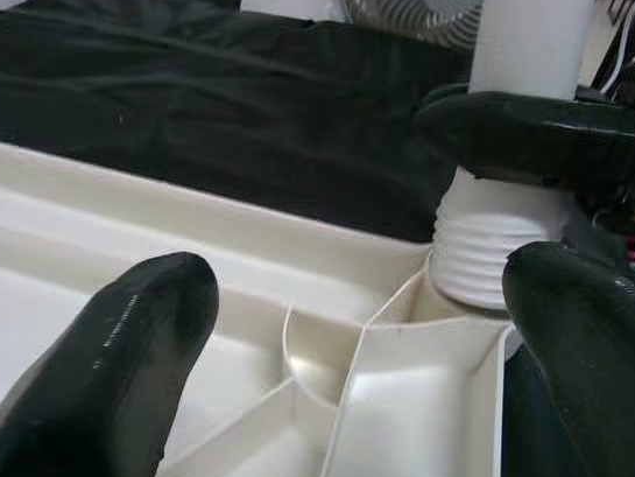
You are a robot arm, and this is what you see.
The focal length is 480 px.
Question: If I'm looking through this camera, how far away is pixel (x=439, y=429)?
Answer: around 187mm

Question: Tell me the distance from the camera to pixel (x=561, y=168).
Answer: around 168mm

Question: Tell me the distance from the viewpoint to pixel (x=295, y=137).
Answer: around 374mm

Question: What is the depth value of pixel (x=203, y=292)?
Answer: around 90mm

Question: Which is farther from the spot the photo was taken from, pixel (x=489, y=395) or pixel (x=447, y=37)?
Answer: pixel (x=447, y=37)

Question: how far away is pixel (x=425, y=280) from the camera in this shot
Answer: around 229mm

